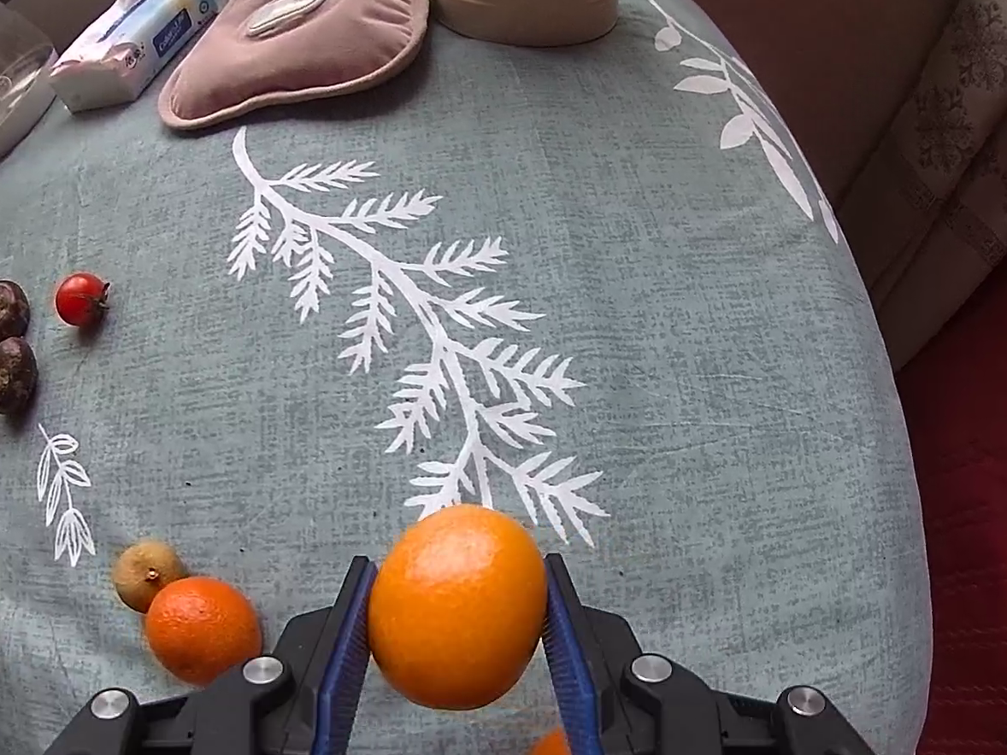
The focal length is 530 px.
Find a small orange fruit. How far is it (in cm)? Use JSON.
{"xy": [459, 594], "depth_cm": 9.3}
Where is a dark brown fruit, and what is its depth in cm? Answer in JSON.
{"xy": [13, 375], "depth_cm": 18.9}
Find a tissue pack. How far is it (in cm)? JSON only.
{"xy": [164, 27], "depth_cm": 25.9}
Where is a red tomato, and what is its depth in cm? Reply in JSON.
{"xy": [79, 301], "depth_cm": 19.9}
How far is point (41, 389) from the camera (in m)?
0.21
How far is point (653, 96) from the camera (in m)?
0.23
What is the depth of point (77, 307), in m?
0.20
